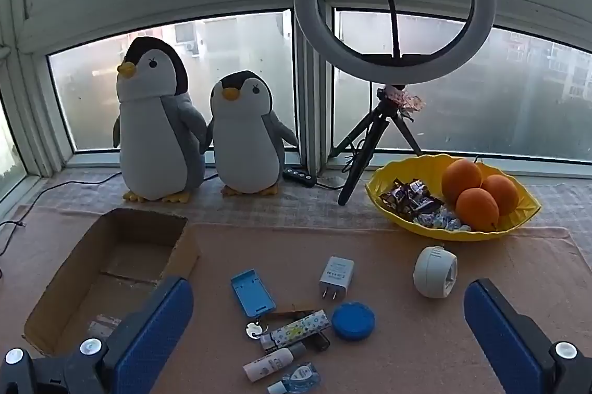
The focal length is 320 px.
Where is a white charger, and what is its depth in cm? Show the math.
Location: (335, 279)
Opposite edges: (330, 298), (341, 257)
Span in the image = √((341 − 330)² + (298 − 257)²) = 42 px
Actual span ≈ 5.5 cm
Distance from the camera = focal length × actual span ÷ span in the image = 320 × 5.5 ÷ 42 = 41.9 cm
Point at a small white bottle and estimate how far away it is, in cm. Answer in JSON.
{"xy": [280, 358], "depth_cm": 30.4}
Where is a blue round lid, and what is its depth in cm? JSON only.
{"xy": [353, 319], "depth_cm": 35.2}
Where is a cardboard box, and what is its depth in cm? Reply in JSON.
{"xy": [127, 251], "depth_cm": 43.5}
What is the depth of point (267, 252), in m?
0.459
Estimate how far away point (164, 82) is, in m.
0.475
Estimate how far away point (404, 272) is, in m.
0.426
